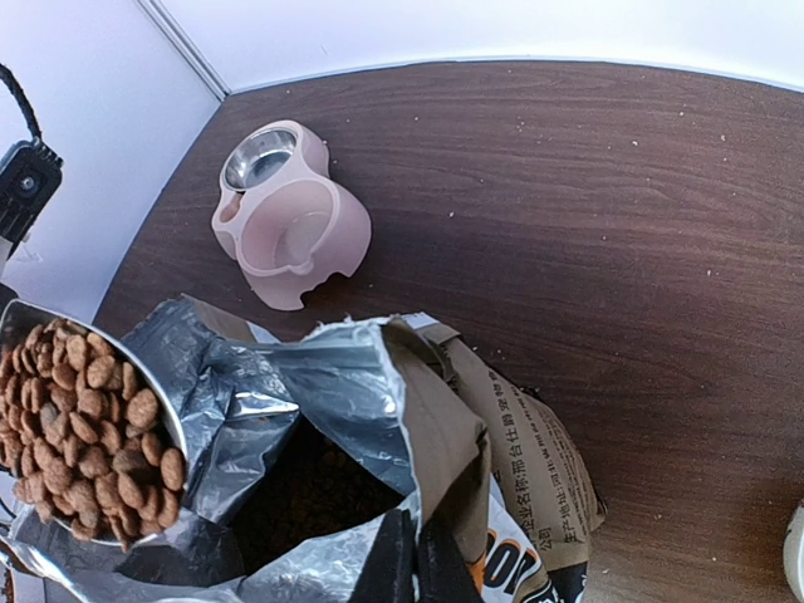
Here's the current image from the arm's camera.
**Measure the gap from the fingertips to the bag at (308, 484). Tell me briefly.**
Around 124 millimetres, I'd say.

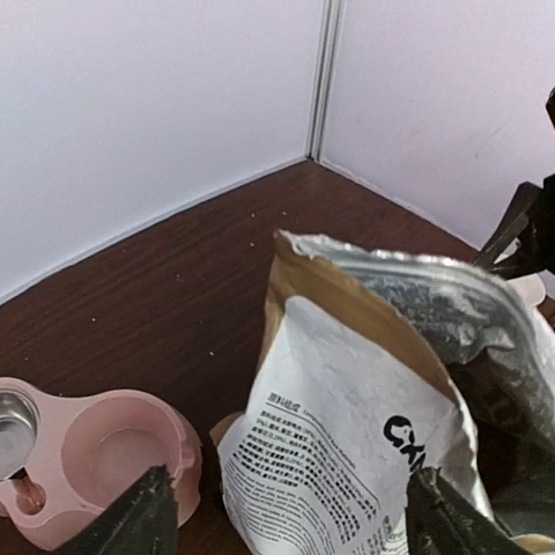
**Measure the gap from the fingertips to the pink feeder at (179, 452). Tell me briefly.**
Around 286 millimetres, I'd say.

